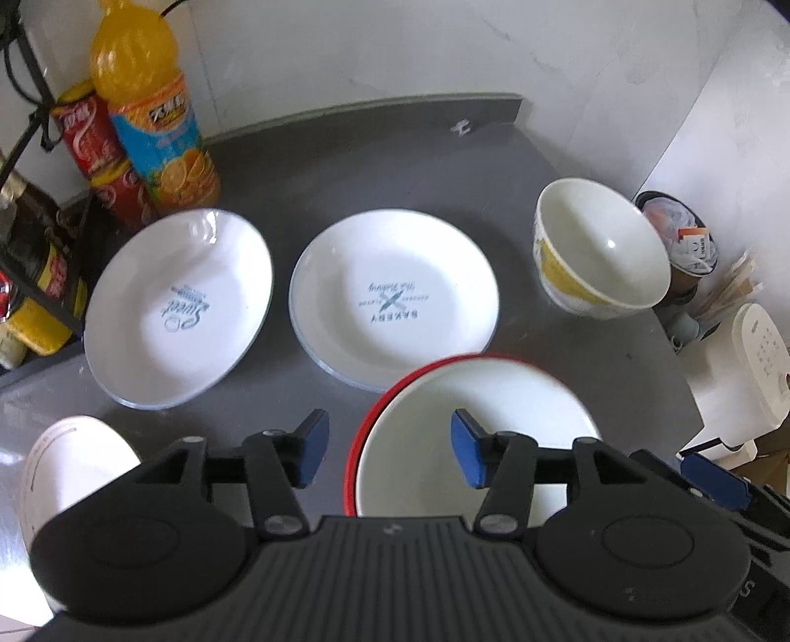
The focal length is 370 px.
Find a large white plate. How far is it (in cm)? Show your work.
Location: (390, 293)
Endpoints: (295, 332), (484, 256)
Size in pixels = sqrt((484 - 295)**2 + (332 - 256)**2) = 204 px
Actual size ~ 18.0 cm
Distance = focal length * actual size / size in pixels = 370 * 18.0 / 204 = 32.6 cm
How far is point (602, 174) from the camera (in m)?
0.710
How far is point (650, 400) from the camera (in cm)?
31.4
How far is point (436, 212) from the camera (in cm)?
39.3
